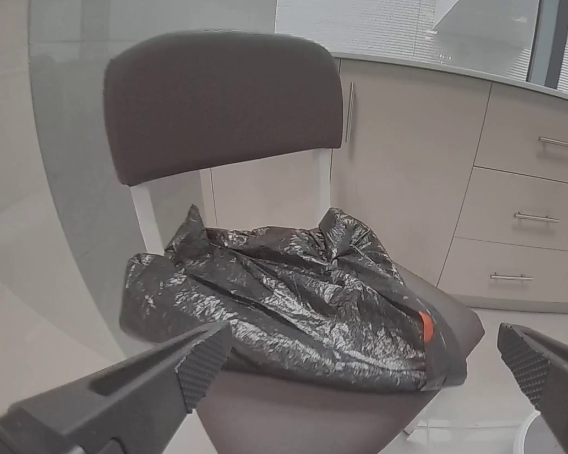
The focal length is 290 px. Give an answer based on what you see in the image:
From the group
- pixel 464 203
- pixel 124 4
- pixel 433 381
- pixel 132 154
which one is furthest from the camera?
pixel 464 203

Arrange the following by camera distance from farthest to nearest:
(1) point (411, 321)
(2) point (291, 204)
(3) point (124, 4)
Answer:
(2) point (291, 204)
(3) point (124, 4)
(1) point (411, 321)

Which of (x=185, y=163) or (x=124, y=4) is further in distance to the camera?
(x=124, y=4)

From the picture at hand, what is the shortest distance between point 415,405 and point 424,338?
0.085m

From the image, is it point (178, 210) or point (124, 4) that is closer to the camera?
point (124, 4)

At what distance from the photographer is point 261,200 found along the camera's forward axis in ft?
2.856

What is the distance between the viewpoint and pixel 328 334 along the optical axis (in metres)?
0.331

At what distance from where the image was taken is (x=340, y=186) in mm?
766

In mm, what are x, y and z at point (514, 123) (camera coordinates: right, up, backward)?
(550, 245, -510)

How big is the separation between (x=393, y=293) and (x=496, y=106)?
55.6 cm

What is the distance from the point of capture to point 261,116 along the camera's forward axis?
0.425 meters

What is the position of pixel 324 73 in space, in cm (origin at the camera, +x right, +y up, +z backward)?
(6.0, 26.4, -44.4)

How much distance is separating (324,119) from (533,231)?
2.281 ft

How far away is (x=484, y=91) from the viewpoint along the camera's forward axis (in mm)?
505

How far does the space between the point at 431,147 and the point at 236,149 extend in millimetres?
483

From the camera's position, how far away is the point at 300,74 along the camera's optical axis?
42.5 centimetres

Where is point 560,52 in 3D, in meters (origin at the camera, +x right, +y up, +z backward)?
(1.004, 0.649, -0.603)

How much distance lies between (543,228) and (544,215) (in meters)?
0.045

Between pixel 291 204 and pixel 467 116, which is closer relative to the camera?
pixel 467 116

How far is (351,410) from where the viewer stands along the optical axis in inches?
10.29

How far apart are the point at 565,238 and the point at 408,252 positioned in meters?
0.507

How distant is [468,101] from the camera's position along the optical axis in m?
0.532

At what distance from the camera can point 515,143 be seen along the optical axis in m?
0.532
